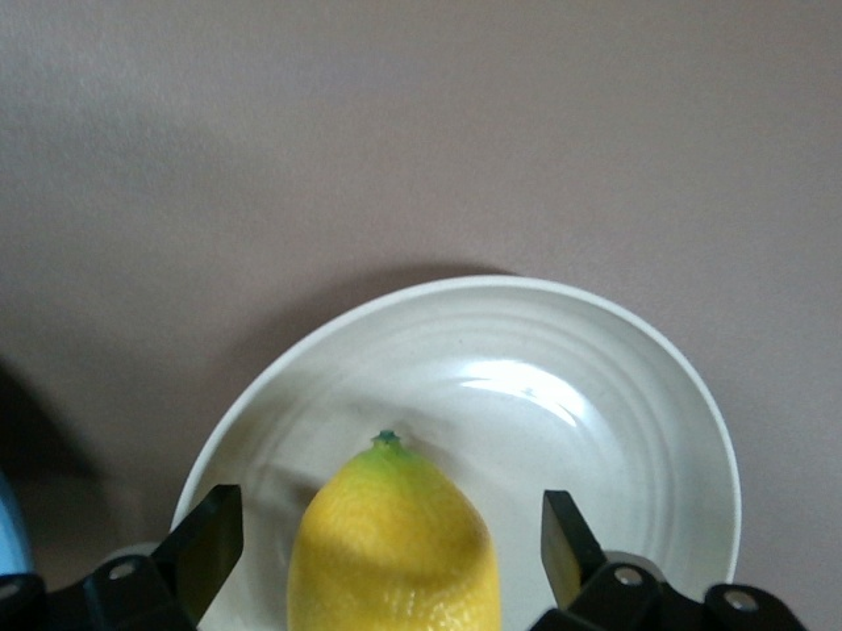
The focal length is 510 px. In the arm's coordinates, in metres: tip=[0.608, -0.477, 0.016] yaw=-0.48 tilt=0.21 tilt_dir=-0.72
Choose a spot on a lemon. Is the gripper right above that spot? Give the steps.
Lemon: pixel (392, 539)
Where the gripper would land: (393, 513)
Gap right in the image ≈ -0.005 m
Gap up in the image ≈ 0.011 m (measured in the arm's xy plane; from this camera angle, the point appears below the landing spot)
Image right, in the arm's axes = (cos(yaw), sin(yaw)) = (cos(-0.48), sin(-0.48)) = (0.887, -0.462)
Image up, in the arm's axes = (-sin(yaw), cos(yaw)) = (0.462, 0.887)
Move = gap right * image right + gap up * image up = -0.005 * (0.887, -0.462) + 0.011 * (0.462, 0.887) = (0.001, 0.012) m
Target = tip + move = (0.608, -0.477) + (0.001, 0.012) = (0.609, -0.465) m
Distance to move = sqrt(0.001^2 + 0.012^2) = 0.012 m
Lined up (within 0.02 m)? 0.012 < 0.02, so yes
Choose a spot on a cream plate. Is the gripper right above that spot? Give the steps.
Cream plate: pixel (632, 393)
Where the gripper would land: (393, 513)
Gap right in the image ≈ 0.088 m
Gap up in the image ≈ 0.032 m
Image right, in the arm's axes = (cos(yaw), sin(yaw)) = (cos(-0.48), sin(-0.48)) = (0.887, -0.462)
Image up, in the arm's axes = (-sin(yaw), cos(yaw)) = (0.462, 0.887)
Move = gap right * image right + gap up * image up = 0.088 * (0.887, -0.462) + 0.032 * (0.462, 0.887) = (0.093, -0.012) m
Target = tip + move = (0.608, -0.477) + (0.093, -0.012) = (0.701, -0.489) m
Distance to move = sqrt(0.093^2 + (-0.012)^2) = 0.094 m
Lined up (within 0.02 m)? 0.094 >= 0.02, so no
